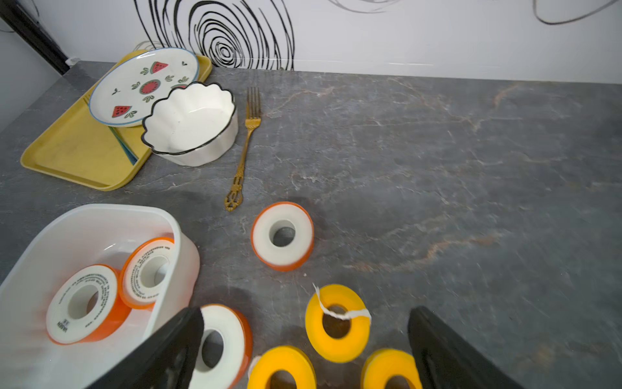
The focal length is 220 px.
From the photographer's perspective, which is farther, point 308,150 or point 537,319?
point 308,150

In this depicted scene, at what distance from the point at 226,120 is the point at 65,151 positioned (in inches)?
11.16

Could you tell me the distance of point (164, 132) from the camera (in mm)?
346

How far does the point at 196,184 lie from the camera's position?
1.040 feet

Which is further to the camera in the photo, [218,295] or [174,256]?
[218,295]

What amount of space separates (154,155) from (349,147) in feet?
1.018

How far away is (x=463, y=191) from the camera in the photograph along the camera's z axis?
0.273m

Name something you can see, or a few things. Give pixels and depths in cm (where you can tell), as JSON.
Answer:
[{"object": "single orange spool", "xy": [282, 235], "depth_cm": 26.9}, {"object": "golden fork", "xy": [247, 141], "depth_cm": 33.8}, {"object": "yellow spool", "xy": [337, 323], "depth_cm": 21.8}, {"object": "white-faced spool", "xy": [222, 344]}]

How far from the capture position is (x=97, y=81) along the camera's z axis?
469 millimetres

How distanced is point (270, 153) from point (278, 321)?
21.0 cm

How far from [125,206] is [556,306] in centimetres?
44.1

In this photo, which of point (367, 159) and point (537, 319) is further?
point (367, 159)

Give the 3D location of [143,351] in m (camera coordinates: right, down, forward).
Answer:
(-0.050, 0.046, 0.067)

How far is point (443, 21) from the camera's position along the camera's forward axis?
0.338 m

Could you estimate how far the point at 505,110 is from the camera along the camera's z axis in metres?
0.327

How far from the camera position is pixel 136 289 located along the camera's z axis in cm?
22.8

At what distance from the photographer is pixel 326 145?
0.328m

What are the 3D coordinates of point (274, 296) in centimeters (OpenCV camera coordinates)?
(-3.2, 10.5, 23.8)
